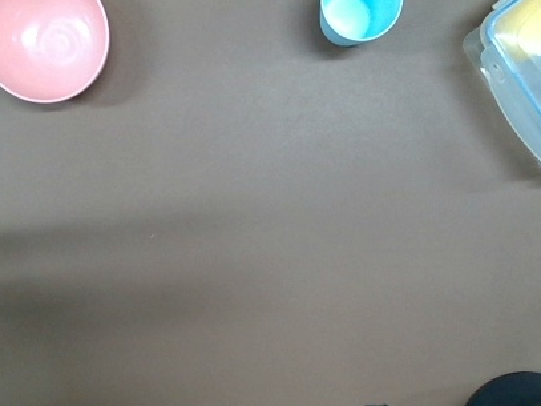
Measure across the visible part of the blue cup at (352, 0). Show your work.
Actual size ~ 8.5 cm
Endpoints: (321, 0), (403, 0)
Size in the image = 403 - 321 = 82 px
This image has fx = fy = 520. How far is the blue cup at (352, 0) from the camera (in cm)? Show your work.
Distance = focal length * actual size / size in the image = 520 * 8.5 / 82 = 53.9 cm
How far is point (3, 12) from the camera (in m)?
0.528
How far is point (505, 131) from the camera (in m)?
0.572
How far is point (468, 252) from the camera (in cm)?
59.2
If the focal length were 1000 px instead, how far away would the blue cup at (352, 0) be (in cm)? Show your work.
Distance = focal length * actual size / size in the image = 1000 * 8.5 / 82 = 103.7 cm
